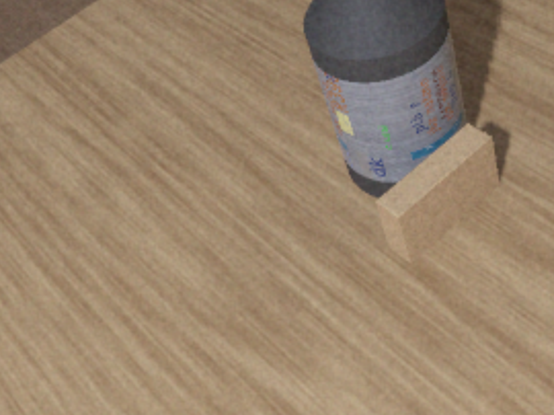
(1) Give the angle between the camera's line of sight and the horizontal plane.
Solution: 47°
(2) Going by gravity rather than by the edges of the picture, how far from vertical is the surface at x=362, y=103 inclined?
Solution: 0°
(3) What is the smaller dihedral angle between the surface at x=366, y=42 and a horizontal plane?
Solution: 53°
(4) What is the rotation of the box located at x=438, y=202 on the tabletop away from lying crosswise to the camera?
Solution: 39°
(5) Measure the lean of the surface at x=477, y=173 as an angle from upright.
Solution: 0°
